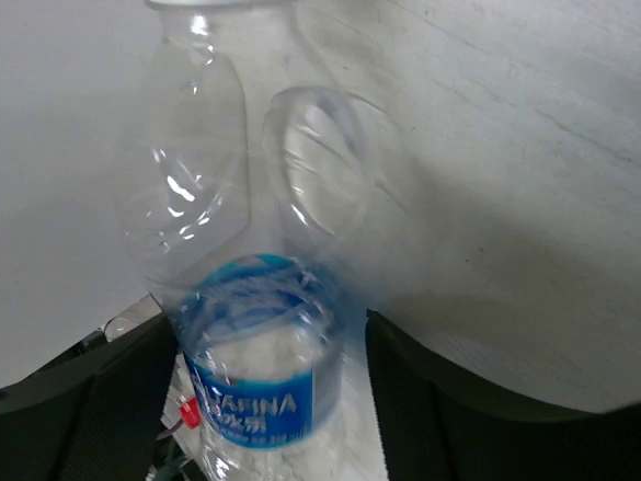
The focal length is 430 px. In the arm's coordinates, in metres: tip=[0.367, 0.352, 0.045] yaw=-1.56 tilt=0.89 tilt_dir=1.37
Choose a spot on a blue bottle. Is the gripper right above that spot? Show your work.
Blue bottle: at (258, 405)
Spot straight below the gripper: (272, 317)
Error right in the image: about 0.019 m (as if seen from straight overhead; perspective puts the point's pixel left of the landing spot)
Error up in the image: about -0.010 m
Image right, in the arm's axes = (cos(yaw), sin(yaw)) = (cos(-1.56), sin(-1.56)) = (0.011, -1.000)
Image up, in the arm's axes = (-sin(yaw), cos(yaw)) = (1.000, 0.011)
Move = error right * image right + error up * image up = 0.019 * (0.011, -1.000) + (-0.010) * (1.000, 0.011) = (-0.010, -0.019) m
New position = tip + move = (0.367, 0.352) + (-0.010, -0.019) = (0.357, 0.333) m
Distance to move = sqrt((-0.010)^2 + (-0.019)^2) = 0.021 m
Lined up (within 0.02 m)? 0.021 >= 0.02, so no
